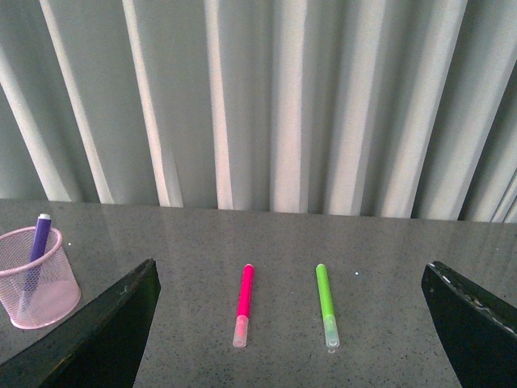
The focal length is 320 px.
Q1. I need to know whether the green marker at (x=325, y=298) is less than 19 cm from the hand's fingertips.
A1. No

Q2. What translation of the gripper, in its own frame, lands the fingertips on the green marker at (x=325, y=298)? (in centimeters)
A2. 8.1 to the right; 26.3 down; 23.0 forward

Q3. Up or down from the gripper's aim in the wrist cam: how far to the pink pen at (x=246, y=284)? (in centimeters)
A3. 26.3 down

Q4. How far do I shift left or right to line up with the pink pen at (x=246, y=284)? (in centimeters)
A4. 2.6 to the left

